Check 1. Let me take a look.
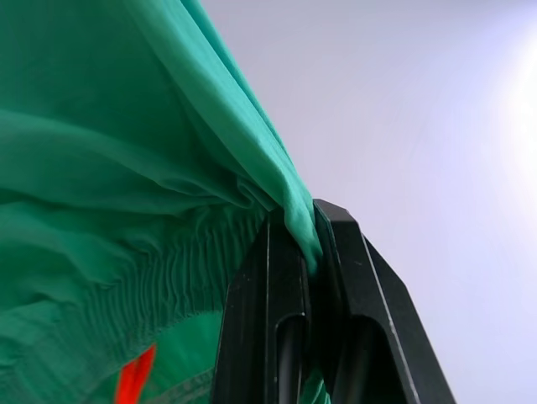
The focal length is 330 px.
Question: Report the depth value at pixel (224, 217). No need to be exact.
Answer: approximately 0.10 m

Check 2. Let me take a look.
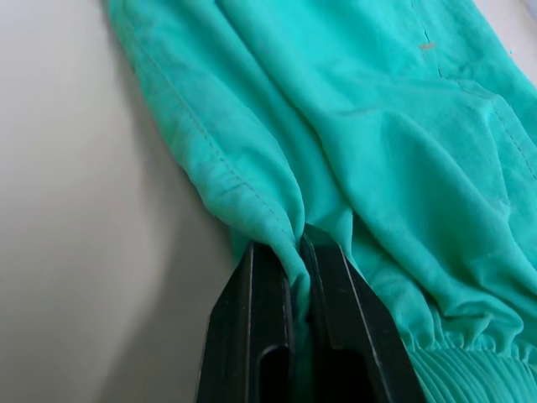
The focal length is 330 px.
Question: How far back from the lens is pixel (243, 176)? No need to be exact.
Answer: approximately 0.09 m

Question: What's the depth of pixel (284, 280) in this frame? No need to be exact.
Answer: approximately 0.06 m

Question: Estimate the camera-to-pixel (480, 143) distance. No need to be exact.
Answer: approximately 0.12 m

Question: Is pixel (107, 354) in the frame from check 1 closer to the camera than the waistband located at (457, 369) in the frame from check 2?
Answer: no

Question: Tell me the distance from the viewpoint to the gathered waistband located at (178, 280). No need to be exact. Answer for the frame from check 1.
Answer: approximately 0.10 m

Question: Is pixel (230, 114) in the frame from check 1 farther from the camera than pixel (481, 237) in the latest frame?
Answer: no

